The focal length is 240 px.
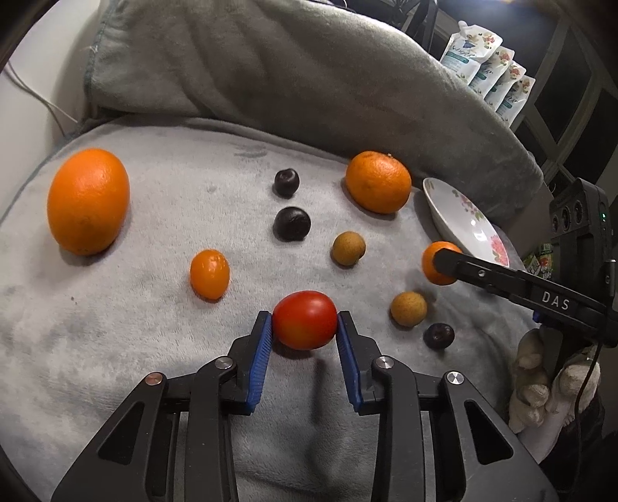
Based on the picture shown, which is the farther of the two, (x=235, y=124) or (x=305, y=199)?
(x=235, y=124)

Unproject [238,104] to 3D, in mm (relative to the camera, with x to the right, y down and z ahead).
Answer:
(-79, -181, 233)

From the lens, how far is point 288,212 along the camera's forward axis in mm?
170

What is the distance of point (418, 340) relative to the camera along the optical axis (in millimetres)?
158

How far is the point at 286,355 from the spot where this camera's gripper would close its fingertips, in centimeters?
2.4

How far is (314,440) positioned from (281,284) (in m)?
0.097

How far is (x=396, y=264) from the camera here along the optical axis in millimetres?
203

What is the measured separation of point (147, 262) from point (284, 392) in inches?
4.45

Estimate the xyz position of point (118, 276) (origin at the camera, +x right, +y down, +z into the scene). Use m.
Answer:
(-0.114, 0.012, 0.112)

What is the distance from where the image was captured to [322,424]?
102 mm

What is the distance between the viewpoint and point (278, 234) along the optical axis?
0.575ft

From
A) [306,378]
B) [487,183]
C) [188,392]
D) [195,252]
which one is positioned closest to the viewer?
[188,392]

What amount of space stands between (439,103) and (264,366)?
334 mm

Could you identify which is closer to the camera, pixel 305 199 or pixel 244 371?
pixel 244 371

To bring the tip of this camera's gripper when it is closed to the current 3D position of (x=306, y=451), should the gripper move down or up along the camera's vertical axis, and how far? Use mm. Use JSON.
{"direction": "down", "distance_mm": 64}

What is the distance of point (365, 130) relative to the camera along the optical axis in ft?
0.851

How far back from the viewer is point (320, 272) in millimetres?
169

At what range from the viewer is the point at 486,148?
27.6 cm

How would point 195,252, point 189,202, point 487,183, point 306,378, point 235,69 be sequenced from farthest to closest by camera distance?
1. point 487,183
2. point 235,69
3. point 189,202
4. point 195,252
5. point 306,378

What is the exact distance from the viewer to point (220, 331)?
119mm

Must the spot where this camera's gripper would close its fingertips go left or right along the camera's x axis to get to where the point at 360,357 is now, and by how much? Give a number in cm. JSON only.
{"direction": "right", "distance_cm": 2.1}

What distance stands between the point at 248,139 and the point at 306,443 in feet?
0.948

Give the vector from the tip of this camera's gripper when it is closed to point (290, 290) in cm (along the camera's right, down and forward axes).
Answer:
(-0.9, -1.3, 2.1)

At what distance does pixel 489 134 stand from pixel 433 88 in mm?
147

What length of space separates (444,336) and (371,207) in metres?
0.141

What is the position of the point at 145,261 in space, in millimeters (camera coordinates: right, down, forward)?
(-101, 3, 126)

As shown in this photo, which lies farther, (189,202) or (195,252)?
(189,202)
